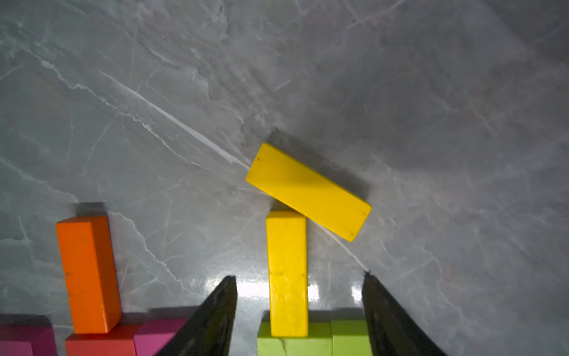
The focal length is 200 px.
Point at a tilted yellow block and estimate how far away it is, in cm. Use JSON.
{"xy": [307, 190], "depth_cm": 14.7}
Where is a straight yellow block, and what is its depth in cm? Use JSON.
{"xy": [287, 246], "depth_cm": 15.0}
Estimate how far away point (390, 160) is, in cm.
15.6
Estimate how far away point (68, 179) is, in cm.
16.9
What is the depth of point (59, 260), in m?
0.177
